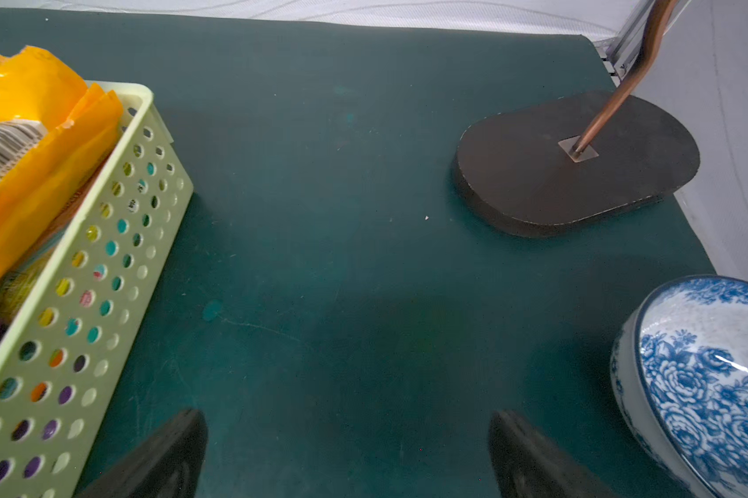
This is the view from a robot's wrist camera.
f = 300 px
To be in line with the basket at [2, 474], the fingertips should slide 147 mm left.
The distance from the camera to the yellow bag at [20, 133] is 149 mm.
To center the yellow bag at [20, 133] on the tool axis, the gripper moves 164 mm left and 74 mm up.
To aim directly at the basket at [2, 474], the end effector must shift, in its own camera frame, down.
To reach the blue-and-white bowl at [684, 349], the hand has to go right.
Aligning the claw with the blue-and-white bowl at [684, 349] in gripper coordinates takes 211 mm right and 41 mm down.
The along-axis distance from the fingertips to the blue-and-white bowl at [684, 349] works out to 79 mm.
